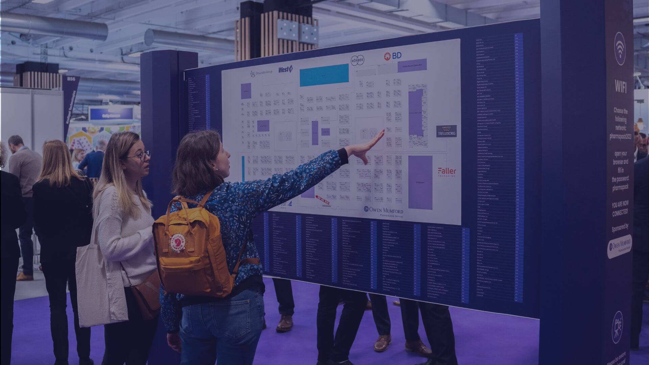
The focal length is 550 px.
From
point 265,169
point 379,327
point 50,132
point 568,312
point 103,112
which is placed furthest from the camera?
point 103,112

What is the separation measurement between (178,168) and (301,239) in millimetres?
962

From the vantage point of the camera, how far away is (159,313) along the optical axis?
2586 mm

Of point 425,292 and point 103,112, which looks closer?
point 425,292

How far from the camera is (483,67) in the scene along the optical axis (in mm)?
2174

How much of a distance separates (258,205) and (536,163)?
105 cm

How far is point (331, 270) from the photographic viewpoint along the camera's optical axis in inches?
106

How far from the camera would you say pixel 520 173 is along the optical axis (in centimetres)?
210

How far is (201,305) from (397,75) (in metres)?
1.28

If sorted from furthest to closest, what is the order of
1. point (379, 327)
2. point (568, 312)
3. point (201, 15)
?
point (201, 15), point (379, 327), point (568, 312)

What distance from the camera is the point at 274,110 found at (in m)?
2.86

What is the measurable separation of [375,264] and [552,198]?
89cm

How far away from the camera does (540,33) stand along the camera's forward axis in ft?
6.42

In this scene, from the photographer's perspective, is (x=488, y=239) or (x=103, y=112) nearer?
(x=488, y=239)

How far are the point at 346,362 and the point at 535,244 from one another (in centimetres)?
177

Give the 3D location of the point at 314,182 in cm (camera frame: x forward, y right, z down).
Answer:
(213, -4, 0)

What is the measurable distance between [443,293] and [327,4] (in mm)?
6882

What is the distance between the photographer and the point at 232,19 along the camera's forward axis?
10258 millimetres

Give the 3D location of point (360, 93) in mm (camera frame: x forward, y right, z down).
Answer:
(2533, 165, -411)

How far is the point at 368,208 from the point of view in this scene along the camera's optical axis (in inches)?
99.8

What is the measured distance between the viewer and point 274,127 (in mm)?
2867

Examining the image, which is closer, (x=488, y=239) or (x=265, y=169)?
(x=488, y=239)

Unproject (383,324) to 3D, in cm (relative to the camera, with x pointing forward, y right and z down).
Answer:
(418, 45, 109)
